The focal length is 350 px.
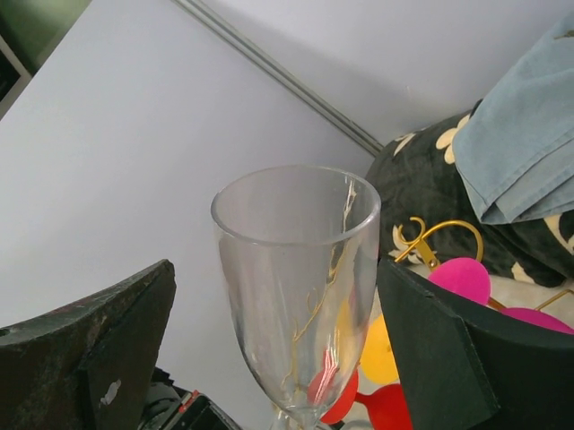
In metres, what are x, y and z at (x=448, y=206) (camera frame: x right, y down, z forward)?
(0.286, -0.020, 0.619)

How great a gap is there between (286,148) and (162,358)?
618 mm

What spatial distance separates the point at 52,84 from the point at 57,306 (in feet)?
1.577

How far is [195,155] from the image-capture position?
0.865 meters

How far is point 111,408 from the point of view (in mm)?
91

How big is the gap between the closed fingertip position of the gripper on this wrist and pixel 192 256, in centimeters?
75.2

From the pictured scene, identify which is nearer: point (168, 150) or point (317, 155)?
point (168, 150)

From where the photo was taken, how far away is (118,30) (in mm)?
798

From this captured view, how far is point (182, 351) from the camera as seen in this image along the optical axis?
0.854 meters

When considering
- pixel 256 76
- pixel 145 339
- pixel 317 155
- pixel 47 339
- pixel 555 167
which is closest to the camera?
pixel 47 339

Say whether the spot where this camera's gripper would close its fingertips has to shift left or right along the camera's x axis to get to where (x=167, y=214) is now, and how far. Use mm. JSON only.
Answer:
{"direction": "left", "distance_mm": 283}

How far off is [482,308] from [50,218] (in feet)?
2.830

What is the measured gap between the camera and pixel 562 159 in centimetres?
44.7

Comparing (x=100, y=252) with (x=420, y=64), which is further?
(x=100, y=252)

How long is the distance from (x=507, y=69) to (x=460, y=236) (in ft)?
1.019

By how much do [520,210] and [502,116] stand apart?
14.2 cm

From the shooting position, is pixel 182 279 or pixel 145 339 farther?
pixel 182 279

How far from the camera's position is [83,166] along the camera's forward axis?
0.772 meters

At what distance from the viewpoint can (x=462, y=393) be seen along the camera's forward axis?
8.0 cm

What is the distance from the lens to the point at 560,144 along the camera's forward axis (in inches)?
17.92

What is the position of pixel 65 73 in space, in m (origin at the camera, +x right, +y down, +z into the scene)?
(-0.483, -0.315, 0.759)

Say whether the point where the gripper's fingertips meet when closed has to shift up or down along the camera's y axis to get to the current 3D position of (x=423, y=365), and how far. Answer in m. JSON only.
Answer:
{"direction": "down", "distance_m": 0.023}

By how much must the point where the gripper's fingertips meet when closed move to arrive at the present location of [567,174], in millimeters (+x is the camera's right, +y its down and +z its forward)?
(358, -75, 290)

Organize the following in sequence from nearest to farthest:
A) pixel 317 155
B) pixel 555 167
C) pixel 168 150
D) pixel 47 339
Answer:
pixel 47 339 → pixel 555 167 → pixel 168 150 → pixel 317 155

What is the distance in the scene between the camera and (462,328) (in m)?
0.080

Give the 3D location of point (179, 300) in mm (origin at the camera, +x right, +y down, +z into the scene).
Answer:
(-260, 201, 851)

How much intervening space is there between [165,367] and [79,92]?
0.661 meters
